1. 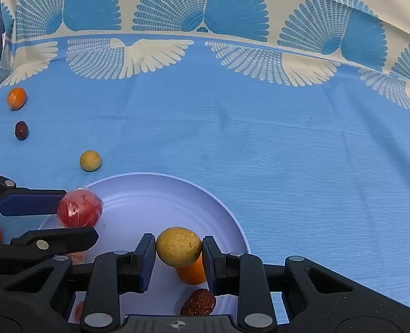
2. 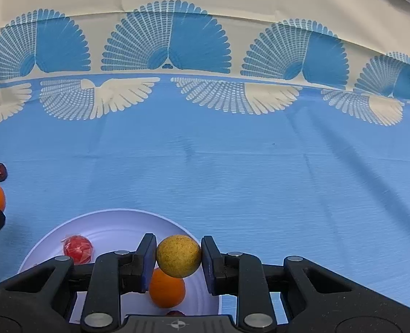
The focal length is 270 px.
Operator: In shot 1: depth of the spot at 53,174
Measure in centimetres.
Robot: 30.5 centimeters
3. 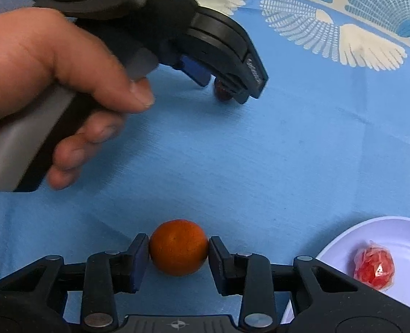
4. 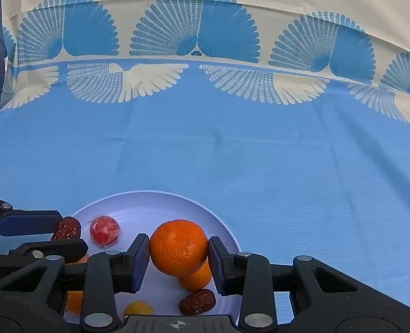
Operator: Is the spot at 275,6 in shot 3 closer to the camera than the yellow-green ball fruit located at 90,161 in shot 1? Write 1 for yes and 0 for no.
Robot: 0
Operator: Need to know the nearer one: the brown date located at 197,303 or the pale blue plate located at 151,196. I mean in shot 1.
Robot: The brown date
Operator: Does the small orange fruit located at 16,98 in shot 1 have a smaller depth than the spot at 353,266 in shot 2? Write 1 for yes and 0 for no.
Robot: 0
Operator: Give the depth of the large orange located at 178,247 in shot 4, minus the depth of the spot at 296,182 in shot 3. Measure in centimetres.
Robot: -10.0 centimeters
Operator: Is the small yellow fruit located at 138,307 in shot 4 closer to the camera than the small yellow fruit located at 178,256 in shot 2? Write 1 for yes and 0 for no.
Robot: 0
